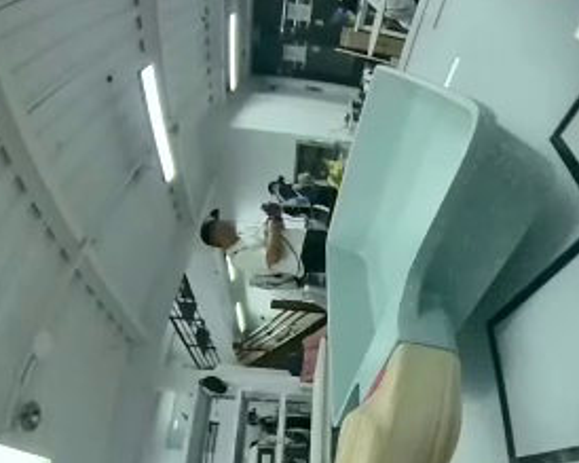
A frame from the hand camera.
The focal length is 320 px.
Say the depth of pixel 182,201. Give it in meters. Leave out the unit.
4.94
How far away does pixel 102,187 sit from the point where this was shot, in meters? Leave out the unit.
3.19
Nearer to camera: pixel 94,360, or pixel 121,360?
pixel 94,360
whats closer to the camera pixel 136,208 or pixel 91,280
pixel 91,280
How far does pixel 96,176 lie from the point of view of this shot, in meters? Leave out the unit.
3.08
